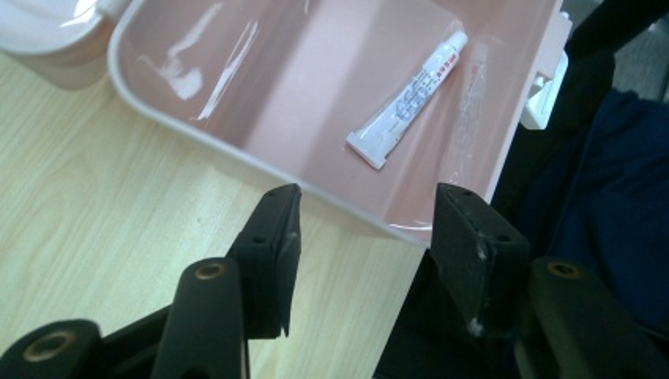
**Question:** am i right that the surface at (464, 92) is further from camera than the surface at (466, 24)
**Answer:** Nope

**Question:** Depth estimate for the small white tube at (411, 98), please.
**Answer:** 0.263 metres, roughly.

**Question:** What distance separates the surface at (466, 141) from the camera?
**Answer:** Around 0.190 metres.

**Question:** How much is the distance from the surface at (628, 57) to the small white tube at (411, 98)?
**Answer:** approx 1.449 metres

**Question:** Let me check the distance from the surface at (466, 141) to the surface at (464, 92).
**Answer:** 0.078 metres

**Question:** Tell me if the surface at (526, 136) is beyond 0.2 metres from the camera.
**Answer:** Yep

